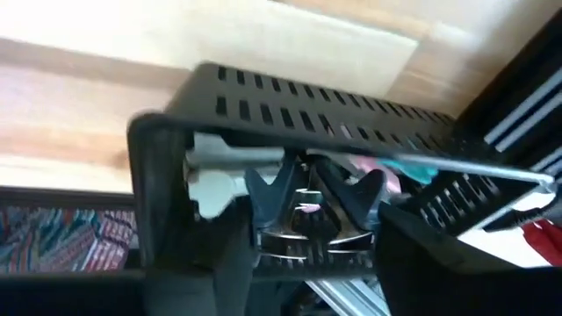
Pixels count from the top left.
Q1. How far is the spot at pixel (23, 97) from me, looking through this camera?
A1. 0.125 metres

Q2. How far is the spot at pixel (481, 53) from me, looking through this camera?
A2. 0.128 metres

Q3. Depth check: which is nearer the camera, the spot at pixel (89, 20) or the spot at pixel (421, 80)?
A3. The spot at pixel (89, 20)

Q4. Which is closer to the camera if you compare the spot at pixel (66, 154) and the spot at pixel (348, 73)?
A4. The spot at pixel (348, 73)

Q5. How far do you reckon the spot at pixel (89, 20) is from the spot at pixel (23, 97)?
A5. 0.056 metres

